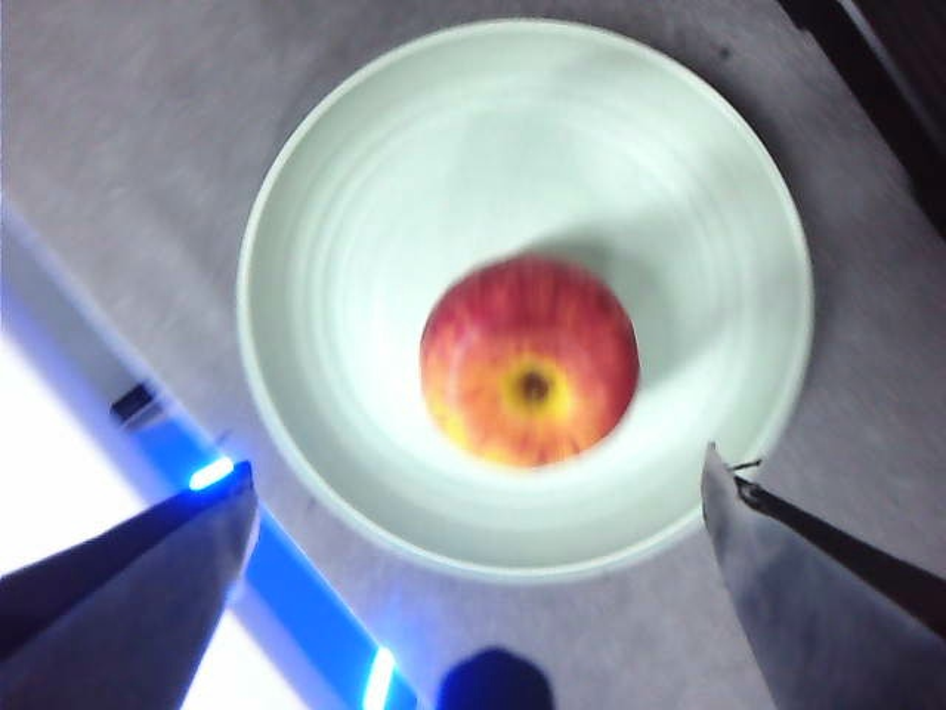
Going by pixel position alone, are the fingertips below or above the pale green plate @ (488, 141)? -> below
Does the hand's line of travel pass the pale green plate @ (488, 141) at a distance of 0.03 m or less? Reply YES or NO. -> NO
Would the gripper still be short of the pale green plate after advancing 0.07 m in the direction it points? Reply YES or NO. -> YES
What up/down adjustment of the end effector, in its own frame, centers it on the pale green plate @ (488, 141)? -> up 0.056 m
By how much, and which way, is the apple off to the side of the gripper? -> right 0.014 m
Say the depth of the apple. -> 0.200 m
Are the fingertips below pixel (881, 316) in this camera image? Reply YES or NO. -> YES
